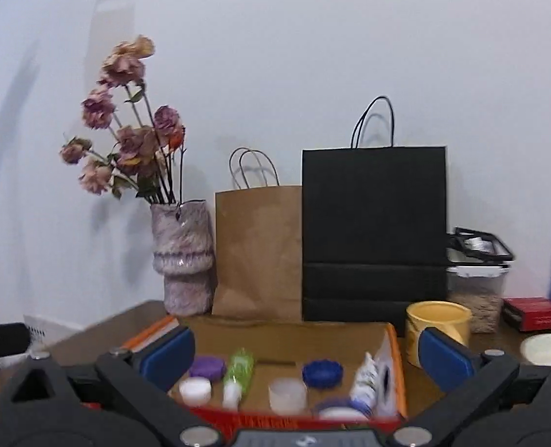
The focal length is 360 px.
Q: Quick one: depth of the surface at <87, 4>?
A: 0.942m.
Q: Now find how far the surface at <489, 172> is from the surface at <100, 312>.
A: ~1.094m
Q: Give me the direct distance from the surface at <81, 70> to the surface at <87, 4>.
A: It's about 0.260m.
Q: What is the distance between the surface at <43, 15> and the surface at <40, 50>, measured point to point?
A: The distance is about 0.174m.
